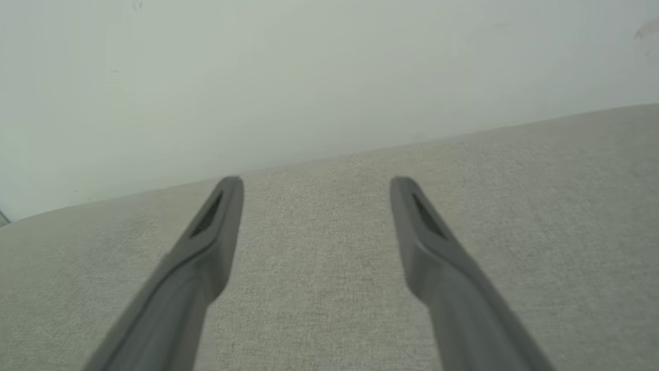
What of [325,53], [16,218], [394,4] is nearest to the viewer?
[394,4]

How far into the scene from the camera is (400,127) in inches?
26.13

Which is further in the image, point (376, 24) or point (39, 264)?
point (376, 24)

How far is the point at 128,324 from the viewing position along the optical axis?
65mm

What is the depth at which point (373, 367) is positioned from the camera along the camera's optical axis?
238 mm

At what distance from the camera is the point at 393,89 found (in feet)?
2.053

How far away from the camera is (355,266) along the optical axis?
0.309 metres

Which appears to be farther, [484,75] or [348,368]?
[484,75]

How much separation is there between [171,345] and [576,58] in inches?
26.91

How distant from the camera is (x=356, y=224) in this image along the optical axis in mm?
352

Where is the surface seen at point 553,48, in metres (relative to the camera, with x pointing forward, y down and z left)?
(0.564, -0.209, -0.340)

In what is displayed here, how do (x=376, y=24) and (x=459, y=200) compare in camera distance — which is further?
(x=376, y=24)

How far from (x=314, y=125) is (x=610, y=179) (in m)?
0.458

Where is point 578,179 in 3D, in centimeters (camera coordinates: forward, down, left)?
(33.3, -0.6, -21.9)

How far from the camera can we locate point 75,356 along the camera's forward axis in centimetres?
30.3

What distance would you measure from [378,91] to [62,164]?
71.6cm

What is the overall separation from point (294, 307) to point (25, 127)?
0.813 m

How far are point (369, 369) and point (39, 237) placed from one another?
53.5 centimetres

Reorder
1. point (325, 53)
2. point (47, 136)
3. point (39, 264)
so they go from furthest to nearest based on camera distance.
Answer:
point (47, 136)
point (325, 53)
point (39, 264)

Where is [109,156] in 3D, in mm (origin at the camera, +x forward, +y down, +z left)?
(773, -62, 475)

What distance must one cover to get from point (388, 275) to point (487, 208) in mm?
110

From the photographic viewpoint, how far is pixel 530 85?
59.9 cm

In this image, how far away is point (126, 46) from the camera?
62.9cm
